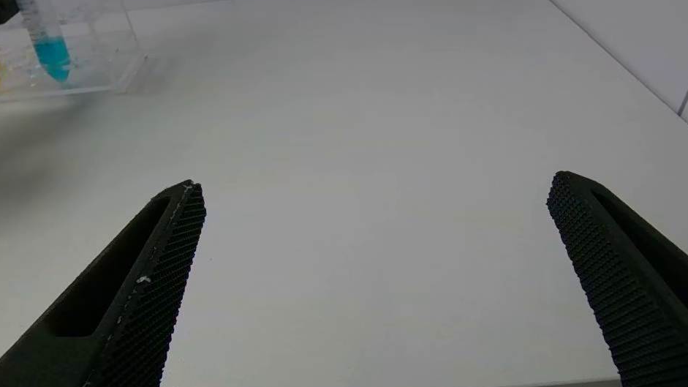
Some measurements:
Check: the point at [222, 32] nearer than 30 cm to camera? No
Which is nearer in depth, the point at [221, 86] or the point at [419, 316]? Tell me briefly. Pretty sure it's the point at [419, 316].
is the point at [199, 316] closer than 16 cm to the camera No
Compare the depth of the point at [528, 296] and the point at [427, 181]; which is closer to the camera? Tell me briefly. Closer: the point at [528, 296]
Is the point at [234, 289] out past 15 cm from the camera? Yes
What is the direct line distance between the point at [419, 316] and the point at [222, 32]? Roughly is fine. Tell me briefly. I get 52 cm.
